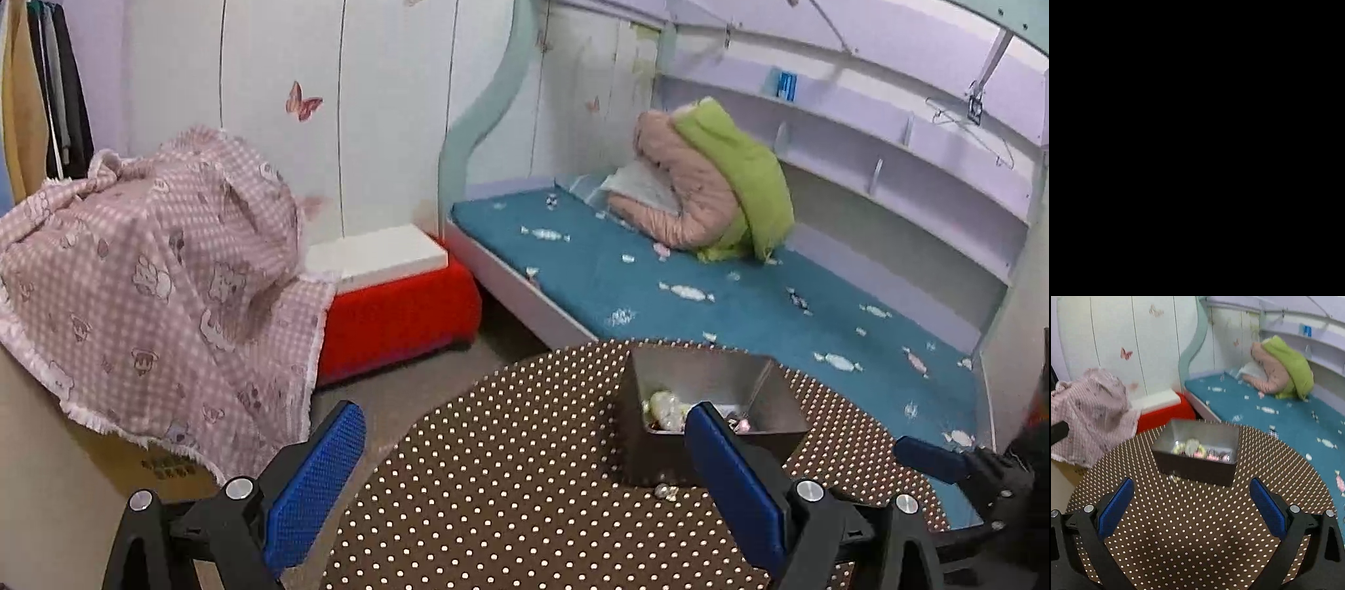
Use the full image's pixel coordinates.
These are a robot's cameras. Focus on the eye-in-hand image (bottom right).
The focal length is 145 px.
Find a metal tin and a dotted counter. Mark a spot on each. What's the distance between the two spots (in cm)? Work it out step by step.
Metal tin: at (1196, 458), depth ≈ 21.3 cm
Dotted counter: at (1192, 531), depth ≈ 18.7 cm
Difference across the image ≈ 11.1 cm
Depth difference = 21.3 - 18.7 = 2.6 cm
Total distance = √(difference across the image² + depth difference²) = √(11.1² + 2.6²) = 11.4 cm
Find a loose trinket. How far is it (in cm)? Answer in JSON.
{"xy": [1174, 477], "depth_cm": 26.2}
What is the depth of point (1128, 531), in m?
0.186
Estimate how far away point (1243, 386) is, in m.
1.291
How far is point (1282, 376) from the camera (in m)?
0.937
